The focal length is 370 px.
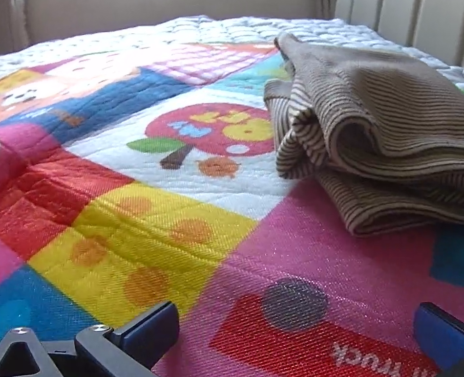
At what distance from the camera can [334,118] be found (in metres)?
0.165

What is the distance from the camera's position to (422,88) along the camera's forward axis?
22.4cm

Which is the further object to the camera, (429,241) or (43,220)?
(43,220)

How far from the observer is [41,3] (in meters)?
1.701

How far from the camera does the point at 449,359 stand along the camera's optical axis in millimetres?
90

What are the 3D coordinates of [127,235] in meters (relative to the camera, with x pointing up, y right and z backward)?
(-0.024, -0.058, -0.194)

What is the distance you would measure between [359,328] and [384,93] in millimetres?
141

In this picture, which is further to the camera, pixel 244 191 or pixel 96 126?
pixel 96 126

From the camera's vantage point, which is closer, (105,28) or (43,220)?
(43,220)

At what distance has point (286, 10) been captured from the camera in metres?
1.906

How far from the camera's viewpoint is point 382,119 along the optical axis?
0.196 m

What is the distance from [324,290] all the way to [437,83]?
184mm

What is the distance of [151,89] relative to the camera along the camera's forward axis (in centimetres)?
40.4

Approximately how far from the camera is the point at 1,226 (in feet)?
0.674

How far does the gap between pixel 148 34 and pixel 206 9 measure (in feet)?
3.788

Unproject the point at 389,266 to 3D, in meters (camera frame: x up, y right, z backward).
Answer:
(-0.039, 0.079, -0.169)

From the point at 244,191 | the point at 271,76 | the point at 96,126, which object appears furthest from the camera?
the point at 271,76

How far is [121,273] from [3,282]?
71mm

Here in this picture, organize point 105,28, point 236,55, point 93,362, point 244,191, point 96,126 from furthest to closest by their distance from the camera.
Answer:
point 105,28
point 236,55
point 96,126
point 244,191
point 93,362

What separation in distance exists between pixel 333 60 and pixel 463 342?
0.194 meters

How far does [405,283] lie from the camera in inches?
6.22

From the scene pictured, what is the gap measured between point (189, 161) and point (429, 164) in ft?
0.530

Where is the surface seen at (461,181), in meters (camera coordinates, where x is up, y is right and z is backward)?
(0.006, 0.130, -0.180)
